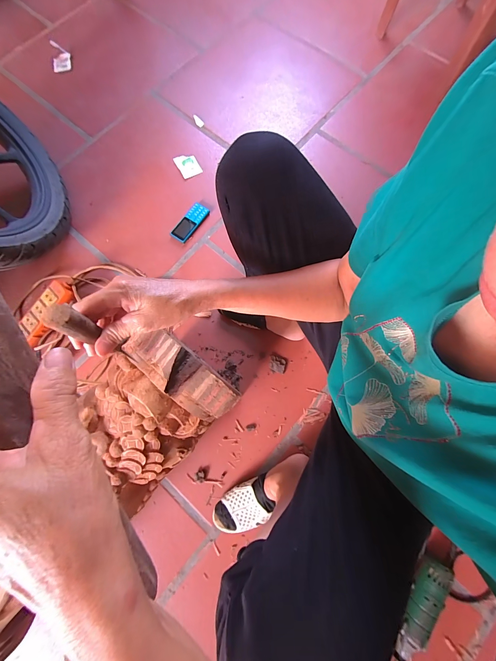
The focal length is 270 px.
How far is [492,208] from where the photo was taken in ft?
0.572

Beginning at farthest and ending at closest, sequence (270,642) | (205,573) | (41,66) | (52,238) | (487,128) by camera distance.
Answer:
(41,66) > (52,238) > (205,573) > (270,642) > (487,128)

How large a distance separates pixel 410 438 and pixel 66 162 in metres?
1.115

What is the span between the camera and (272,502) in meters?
0.555

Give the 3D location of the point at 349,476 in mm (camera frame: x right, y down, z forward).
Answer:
(148, 213, 398)

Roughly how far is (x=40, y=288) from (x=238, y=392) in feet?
1.993

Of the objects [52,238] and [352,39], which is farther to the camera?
[352,39]

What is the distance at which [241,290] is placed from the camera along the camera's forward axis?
12.85 inches

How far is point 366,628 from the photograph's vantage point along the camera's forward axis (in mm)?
253

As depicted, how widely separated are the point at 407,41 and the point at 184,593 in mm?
1824

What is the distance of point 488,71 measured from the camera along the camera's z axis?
15.5 centimetres

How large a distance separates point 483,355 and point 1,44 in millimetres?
1753

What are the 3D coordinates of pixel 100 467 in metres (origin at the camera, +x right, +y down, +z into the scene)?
(-0.080, 0.075, 0.149)

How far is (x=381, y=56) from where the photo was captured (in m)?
0.983

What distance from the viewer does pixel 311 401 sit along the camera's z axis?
664 mm

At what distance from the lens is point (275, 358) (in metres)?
0.685

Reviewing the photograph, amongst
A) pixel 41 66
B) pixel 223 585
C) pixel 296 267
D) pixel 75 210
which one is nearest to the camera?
pixel 223 585

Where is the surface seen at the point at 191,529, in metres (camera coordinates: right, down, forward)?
(-0.134, 0.471, 0.644)

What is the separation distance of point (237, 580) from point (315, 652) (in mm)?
85

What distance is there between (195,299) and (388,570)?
374 mm

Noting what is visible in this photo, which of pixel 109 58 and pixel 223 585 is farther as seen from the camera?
pixel 109 58

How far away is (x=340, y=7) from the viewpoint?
1.043 m

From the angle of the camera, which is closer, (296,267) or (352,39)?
(296,267)
